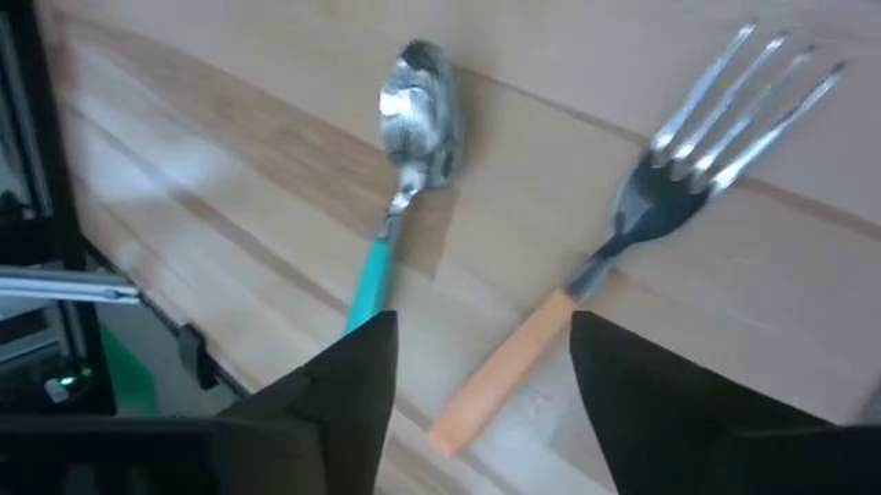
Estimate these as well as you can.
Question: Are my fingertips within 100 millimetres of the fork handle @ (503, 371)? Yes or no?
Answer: Yes

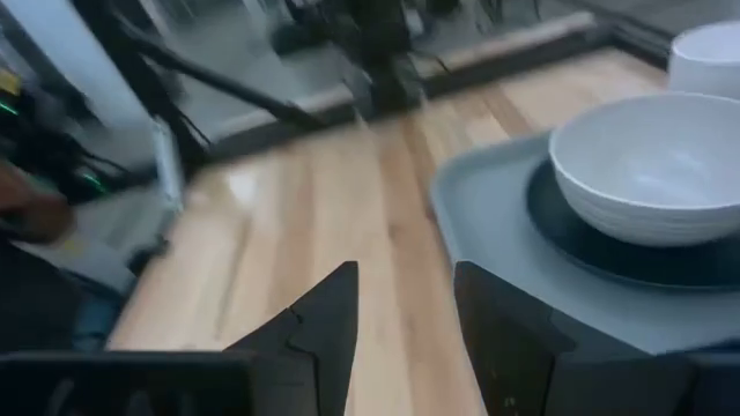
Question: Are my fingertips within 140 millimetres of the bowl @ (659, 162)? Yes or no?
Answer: No

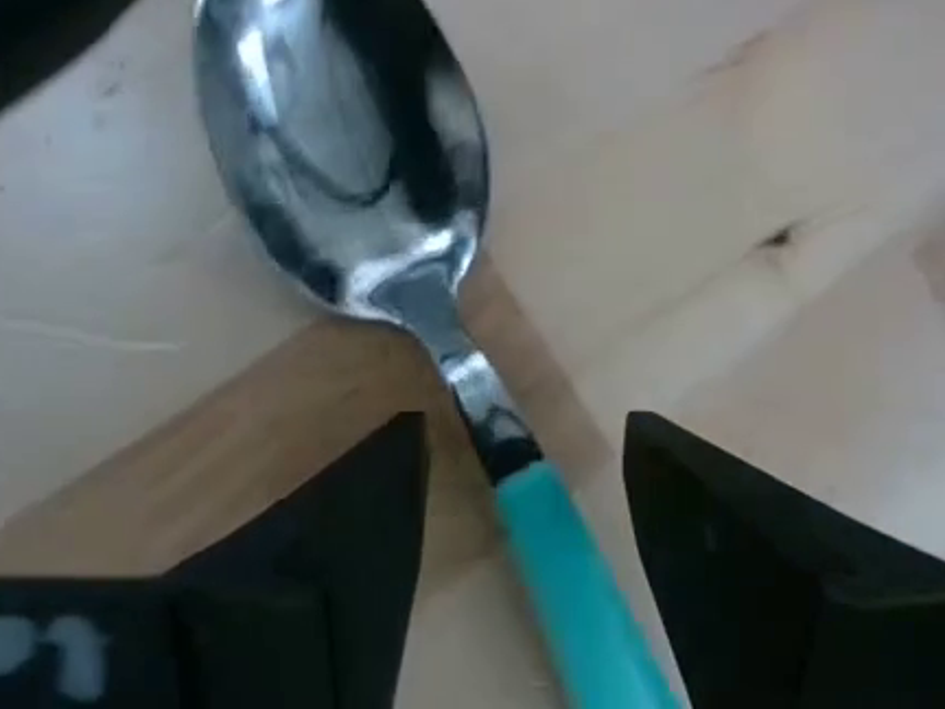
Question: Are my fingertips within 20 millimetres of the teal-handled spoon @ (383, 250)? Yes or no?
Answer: No

